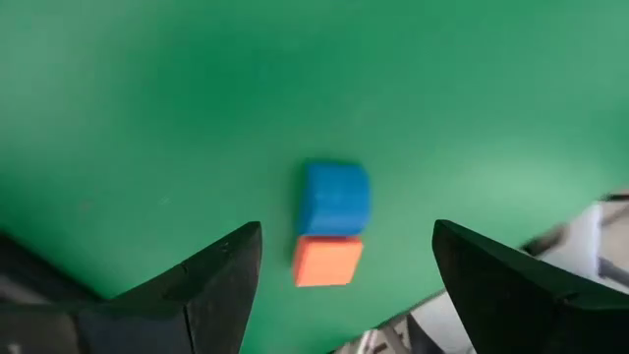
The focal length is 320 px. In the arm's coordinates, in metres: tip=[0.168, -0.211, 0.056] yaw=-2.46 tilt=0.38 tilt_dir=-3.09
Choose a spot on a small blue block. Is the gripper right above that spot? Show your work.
Small blue block: pixel (335, 202)
Where the gripper would land: (296, 150)
Offset right in the image ≈ 0.013 m
Offset up in the image ≈ -0.021 m
Image right, in the arm's axes = (cos(yaw), sin(yaw)) = (cos(-2.46), sin(-2.46)) = (-0.777, -0.630)
Image up, in the arm's axes = (-sin(yaw), cos(yaw)) = (0.630, -0.777)
Move = offset right × image right + offset up × image up = 0.013 × (-0.777, -0.630) + (-0.021) × (0.630, -0.777) = (-0.023, 0.008) m
New position = tip + move = (0.168, -0.211) + (-0.023, 0.008) = (0.145, -0.203) m
Length of the move = √((-0.023)² + 0.008²) = 0.024 m
Lined up (within 0.02 m)? 0.024 ≥ 0.02, so no
